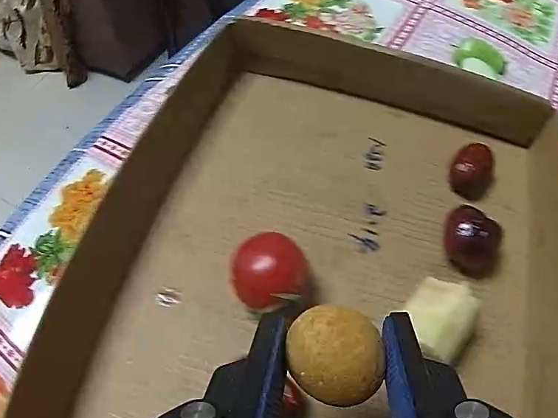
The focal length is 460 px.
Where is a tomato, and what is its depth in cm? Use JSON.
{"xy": [271, 270], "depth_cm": 17.4}
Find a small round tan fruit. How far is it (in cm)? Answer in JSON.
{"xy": [333, 346], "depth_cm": 10.9}
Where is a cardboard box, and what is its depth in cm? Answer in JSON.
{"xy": [288, 130], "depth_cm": 25.2}
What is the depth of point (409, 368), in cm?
9.6
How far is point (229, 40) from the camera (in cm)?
25.7
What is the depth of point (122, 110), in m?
0.264
